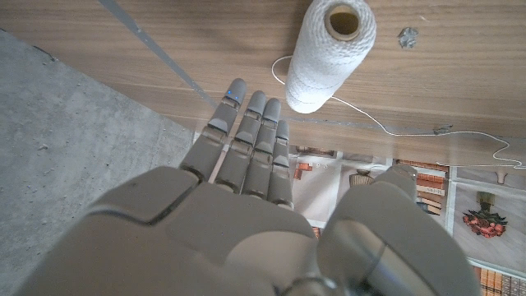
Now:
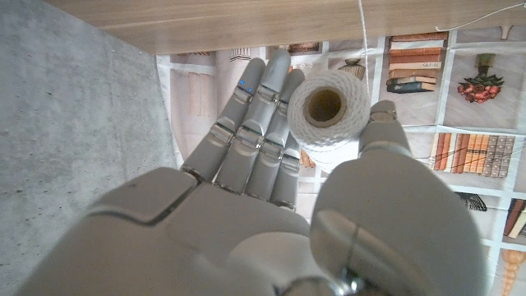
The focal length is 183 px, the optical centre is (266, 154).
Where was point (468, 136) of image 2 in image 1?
[479, 269]
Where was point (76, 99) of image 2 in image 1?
[124, 168]
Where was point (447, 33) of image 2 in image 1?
[448, 167]
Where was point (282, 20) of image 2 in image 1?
[306, 136]
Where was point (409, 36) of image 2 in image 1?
[414, 162]
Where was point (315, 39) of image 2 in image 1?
[330, 148]
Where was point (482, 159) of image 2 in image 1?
out of view
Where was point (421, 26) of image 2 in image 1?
[424, 159]
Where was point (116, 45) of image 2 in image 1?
[167, 125]
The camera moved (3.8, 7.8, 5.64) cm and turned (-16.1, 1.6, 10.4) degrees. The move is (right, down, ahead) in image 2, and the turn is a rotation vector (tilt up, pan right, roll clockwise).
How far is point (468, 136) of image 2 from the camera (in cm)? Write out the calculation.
In image 1: (479, 269)
Lens distortion: small, but non-square pixels can throw off triangulation
Depth ≈ 50.1 cm
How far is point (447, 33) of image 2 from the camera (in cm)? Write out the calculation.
In image 1: (448, 167)
Lens distortion: small, but non-square pixels can throw off triangulation
Depth ≈ 47.7 cm
